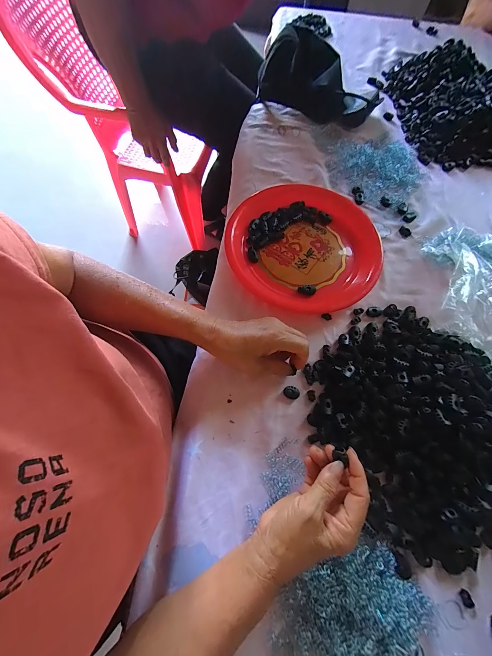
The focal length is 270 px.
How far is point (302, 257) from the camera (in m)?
0.450
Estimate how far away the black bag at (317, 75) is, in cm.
57.5
